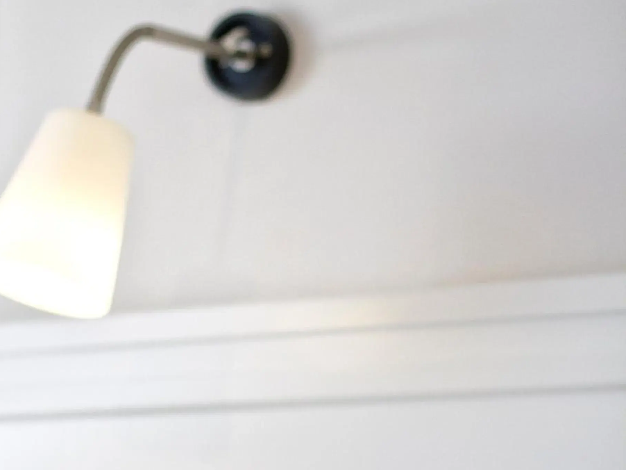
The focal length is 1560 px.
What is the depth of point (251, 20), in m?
1.33
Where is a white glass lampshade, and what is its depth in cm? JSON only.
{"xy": [60, 219], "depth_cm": 113.6}
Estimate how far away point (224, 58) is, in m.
1.34
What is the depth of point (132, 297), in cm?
138.1
